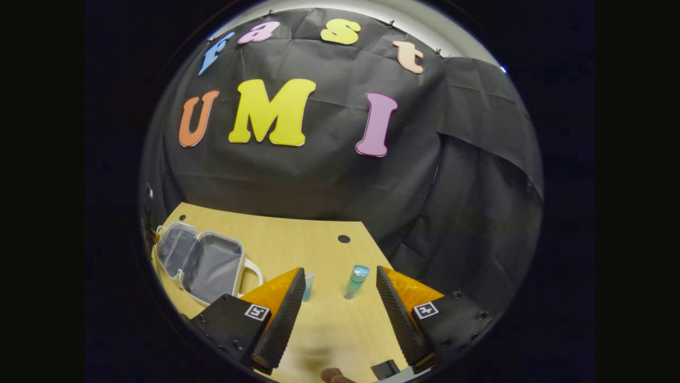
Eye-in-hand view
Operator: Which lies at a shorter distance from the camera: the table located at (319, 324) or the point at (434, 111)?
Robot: The table located at (319, 324), by the look of it.
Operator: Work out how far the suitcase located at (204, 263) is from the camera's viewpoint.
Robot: Maybe 0.39m.
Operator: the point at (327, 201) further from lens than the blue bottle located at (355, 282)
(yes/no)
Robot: Yes.
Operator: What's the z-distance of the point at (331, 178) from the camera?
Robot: The point at (331, 178) sits about 0.76m away.
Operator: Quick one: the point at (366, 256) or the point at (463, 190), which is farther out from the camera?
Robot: The point at (463, 190), I'd say.
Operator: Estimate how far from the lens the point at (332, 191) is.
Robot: Close to 0.79m.
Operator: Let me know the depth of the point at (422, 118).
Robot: Depth: 0.71m.
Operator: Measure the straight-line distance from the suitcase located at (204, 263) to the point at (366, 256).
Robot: Approximately 0.59m.
